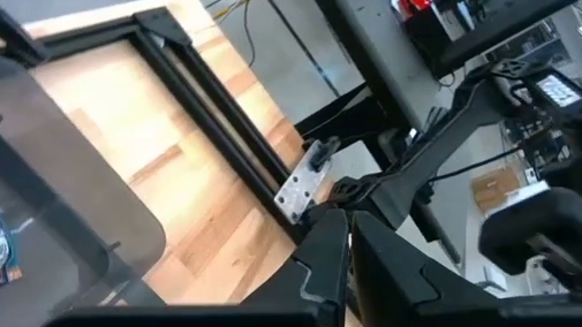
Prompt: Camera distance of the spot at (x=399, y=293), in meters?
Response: 0.062

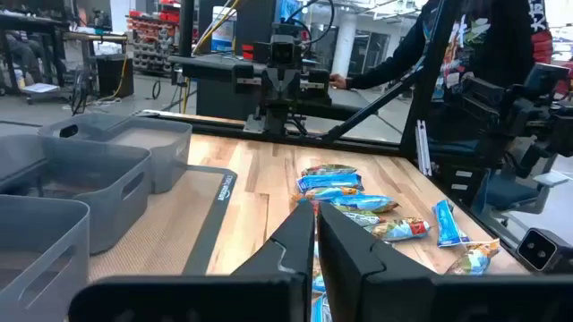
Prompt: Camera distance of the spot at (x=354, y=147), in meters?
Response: 0.778

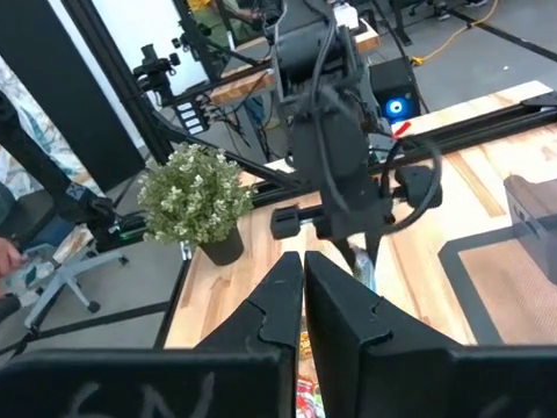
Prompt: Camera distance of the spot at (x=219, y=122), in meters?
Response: 1.923

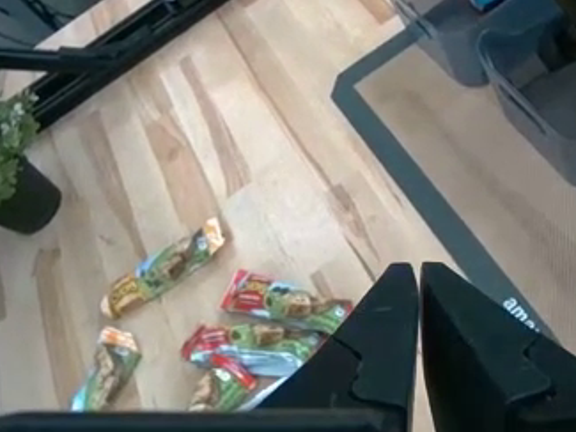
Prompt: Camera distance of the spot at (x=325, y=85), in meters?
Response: 0.595

